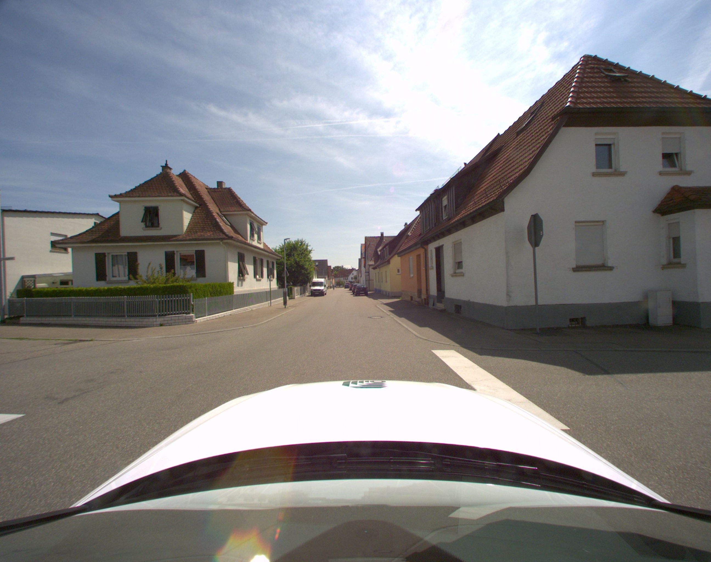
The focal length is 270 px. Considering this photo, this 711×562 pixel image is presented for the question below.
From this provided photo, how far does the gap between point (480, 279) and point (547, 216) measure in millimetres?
2715

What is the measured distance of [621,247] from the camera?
806cm

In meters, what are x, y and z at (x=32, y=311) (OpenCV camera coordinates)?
(-15.32, 1.46, 12.41)

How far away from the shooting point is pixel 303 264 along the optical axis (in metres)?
36.1

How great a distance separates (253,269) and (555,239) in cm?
1918

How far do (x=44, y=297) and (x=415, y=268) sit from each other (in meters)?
19.6

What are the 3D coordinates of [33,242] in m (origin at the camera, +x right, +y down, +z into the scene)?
(-21.91, -2.41, 17.82)

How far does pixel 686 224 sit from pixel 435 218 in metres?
9.20

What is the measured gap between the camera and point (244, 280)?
18.9m

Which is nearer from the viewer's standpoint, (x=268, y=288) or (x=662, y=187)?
(x=662, y=187)

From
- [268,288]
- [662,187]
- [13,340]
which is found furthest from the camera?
[268,288]

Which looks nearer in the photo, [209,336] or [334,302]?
[209,336]

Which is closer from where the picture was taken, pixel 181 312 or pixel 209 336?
pixel 209 336

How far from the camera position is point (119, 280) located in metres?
16.1

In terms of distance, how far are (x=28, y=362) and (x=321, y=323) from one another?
7.31 meters

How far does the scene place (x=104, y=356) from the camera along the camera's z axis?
6.21m

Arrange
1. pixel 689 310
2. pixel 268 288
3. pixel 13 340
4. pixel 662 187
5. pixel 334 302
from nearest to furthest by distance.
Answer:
pixel 689 310 < pixel 662 187 < pixel 13 340 < pixel 334 302 < pixel 268 288

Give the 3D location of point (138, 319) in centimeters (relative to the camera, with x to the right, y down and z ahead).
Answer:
(-896, 161, 1074)

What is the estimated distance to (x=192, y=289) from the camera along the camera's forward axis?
1190cm

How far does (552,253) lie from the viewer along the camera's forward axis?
312 inches

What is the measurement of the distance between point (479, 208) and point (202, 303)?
11977 millimetres

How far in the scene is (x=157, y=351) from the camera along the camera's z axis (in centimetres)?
644

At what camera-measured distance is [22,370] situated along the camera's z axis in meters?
5.23
